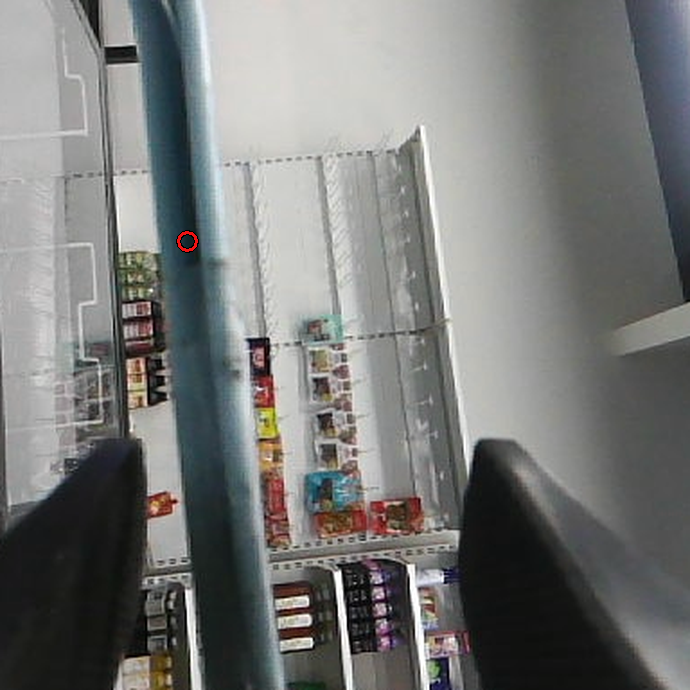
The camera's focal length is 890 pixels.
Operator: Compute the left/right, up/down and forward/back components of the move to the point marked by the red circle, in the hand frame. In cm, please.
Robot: 2 to the left, 4 up and 0 forward
